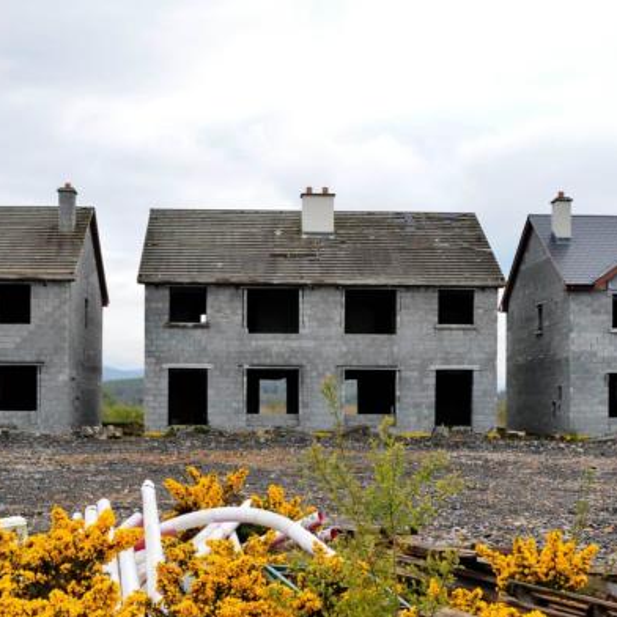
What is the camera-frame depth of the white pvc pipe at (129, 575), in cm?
511.3
